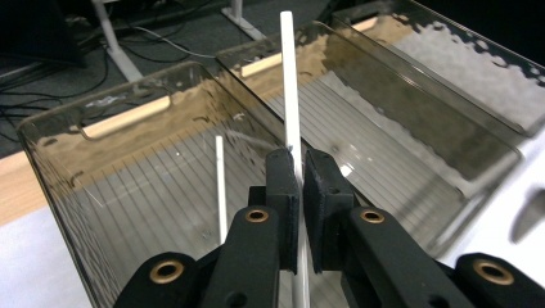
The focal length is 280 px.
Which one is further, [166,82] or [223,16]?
[223,16]

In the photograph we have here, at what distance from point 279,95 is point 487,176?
0.266m

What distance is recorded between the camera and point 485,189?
309 mm

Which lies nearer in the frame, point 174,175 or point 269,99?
point 174,175

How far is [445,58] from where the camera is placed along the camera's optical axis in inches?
16.40

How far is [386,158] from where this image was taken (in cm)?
32.1

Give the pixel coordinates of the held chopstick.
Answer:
(292, 104)

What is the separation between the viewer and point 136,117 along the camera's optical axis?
0.276 m

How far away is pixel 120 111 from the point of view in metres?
0.263

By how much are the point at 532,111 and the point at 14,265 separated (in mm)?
569

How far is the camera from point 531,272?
25.6 centimetres

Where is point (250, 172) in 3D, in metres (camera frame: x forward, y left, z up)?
(0.289, 0.022, -0.020)

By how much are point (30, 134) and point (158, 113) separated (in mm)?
105

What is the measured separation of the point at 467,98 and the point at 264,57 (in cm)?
30.2

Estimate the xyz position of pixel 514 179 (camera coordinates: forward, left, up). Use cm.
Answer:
(32.1, -28.4, -3.0)

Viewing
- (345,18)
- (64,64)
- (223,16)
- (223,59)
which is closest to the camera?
(223,59)

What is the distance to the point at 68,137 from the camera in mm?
245

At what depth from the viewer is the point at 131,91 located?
0.846ft
